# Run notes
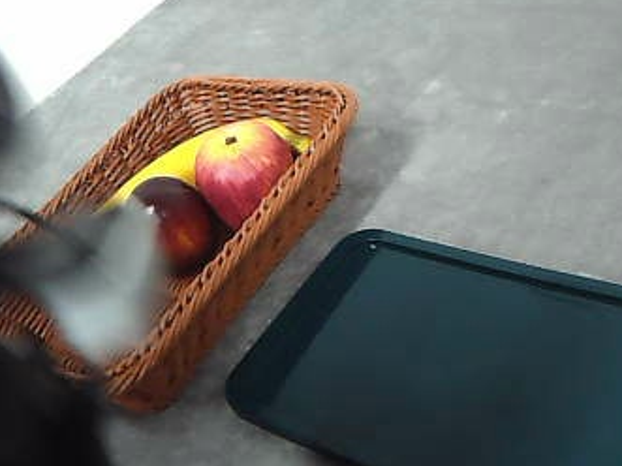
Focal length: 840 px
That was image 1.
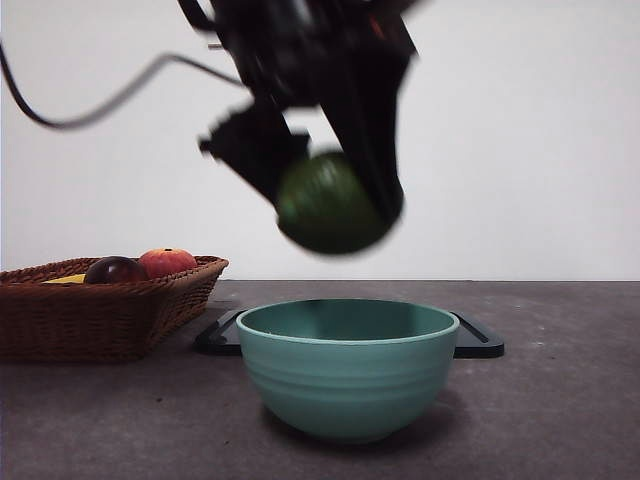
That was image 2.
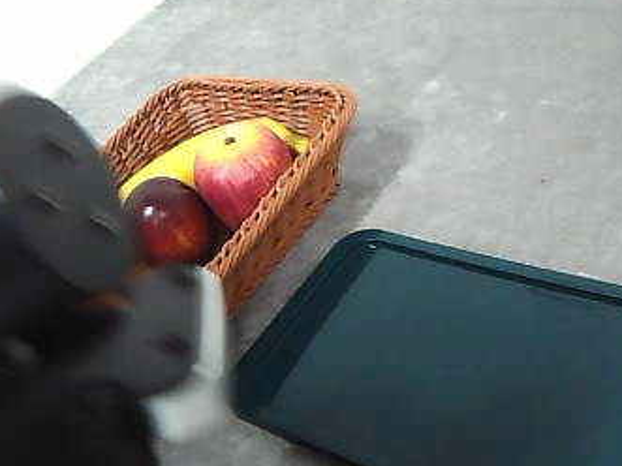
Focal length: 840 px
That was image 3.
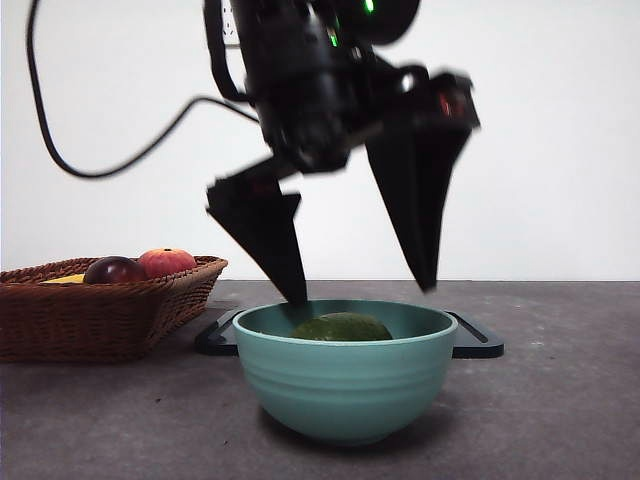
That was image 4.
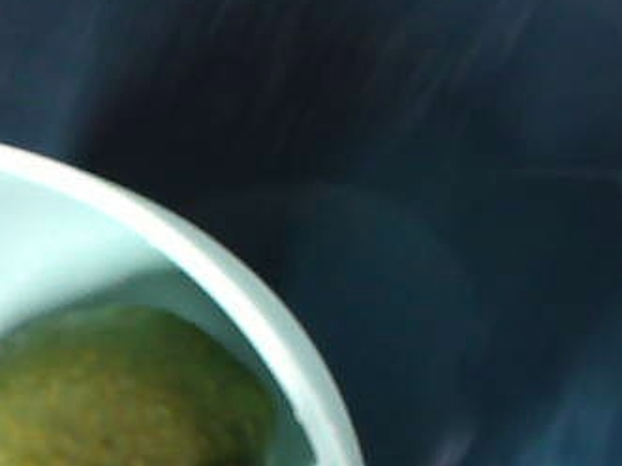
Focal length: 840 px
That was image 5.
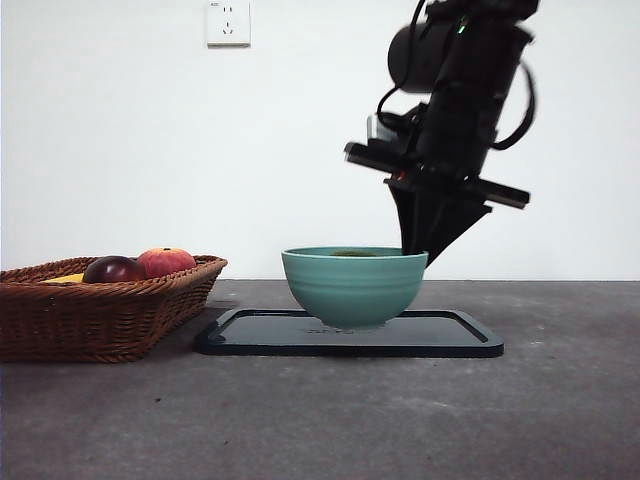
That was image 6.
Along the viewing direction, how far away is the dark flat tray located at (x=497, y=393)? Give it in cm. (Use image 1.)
Looks like 45.2 centimetres.
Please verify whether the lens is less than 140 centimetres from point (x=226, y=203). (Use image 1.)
Yes
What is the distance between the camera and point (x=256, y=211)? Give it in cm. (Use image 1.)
I'd estimate 53.5 centimetres.
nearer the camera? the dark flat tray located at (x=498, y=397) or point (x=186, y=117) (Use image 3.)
The dark flat tray located at (x=498, y=397) is closer to the camera.
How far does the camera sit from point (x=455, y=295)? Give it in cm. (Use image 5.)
17.7 centimetres, roughly.
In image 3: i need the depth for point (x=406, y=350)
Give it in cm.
Approximately 49.7 centimetres.
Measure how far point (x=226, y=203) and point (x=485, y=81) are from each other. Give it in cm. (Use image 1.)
Estimated: 25.2 centimetres.
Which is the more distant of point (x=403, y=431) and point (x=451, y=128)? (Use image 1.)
The more distant is point (x=451, y=128).
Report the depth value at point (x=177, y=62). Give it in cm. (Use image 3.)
89.5 centimetres.
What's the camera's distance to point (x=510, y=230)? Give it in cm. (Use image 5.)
About 17.4 centimetres.
